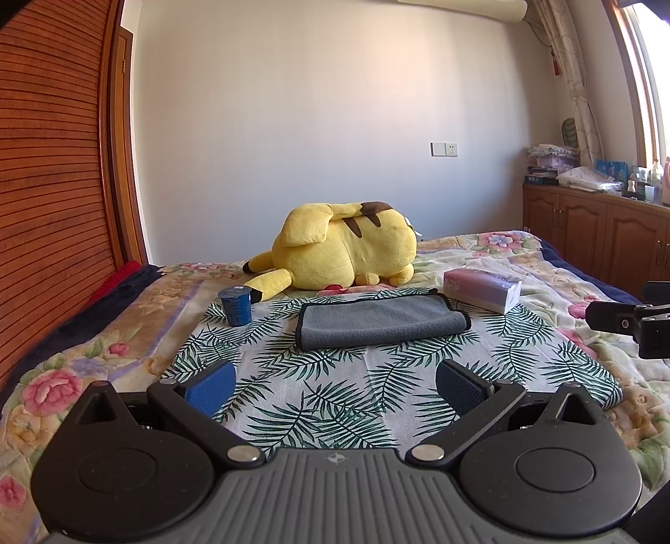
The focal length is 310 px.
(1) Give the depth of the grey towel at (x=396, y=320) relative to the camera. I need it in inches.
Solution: Its depth is about 21.3 inches.
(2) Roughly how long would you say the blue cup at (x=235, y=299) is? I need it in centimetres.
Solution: 7.6 centimetres end to end.
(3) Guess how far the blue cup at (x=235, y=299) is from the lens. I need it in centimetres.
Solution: Close to 56.0 centimetres.
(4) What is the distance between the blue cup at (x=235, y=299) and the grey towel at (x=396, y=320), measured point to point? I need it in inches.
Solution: About 11.7 inches.
